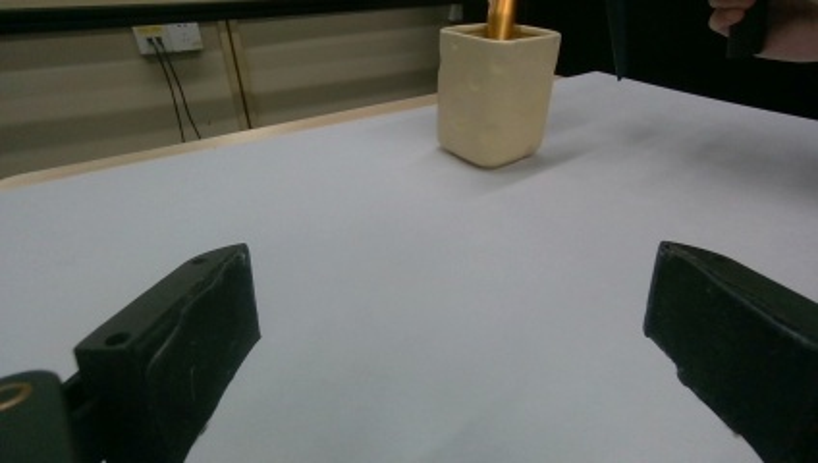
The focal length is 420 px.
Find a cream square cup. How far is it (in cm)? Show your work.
Location: (496, 91)
Edges: (494, 167), (500, 42)
Apparent size = √((500 − 494)² + (167 − 42)²) = 125 px
Actual size ≈ 10.2 cm
Depth = focal length × actual size / apparent size = 420 × 10.2 / 125 = 34.3 cm
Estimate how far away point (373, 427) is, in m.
0.176
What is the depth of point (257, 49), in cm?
139.8
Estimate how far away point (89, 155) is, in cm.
125.4
